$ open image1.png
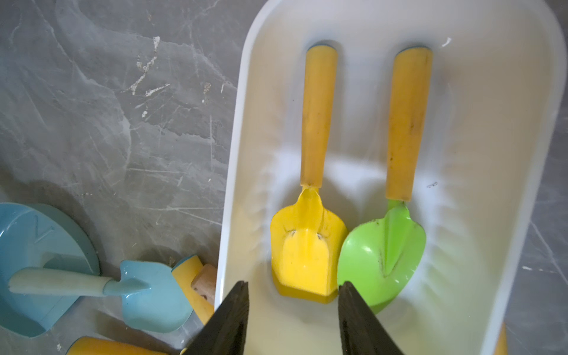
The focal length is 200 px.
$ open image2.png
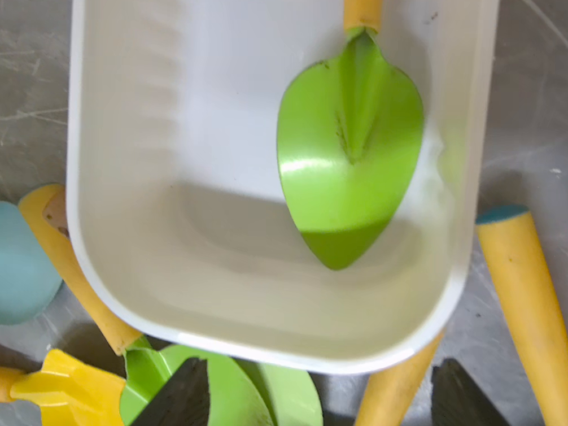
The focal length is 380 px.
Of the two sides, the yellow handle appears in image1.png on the right.
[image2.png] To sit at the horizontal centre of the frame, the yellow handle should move left.
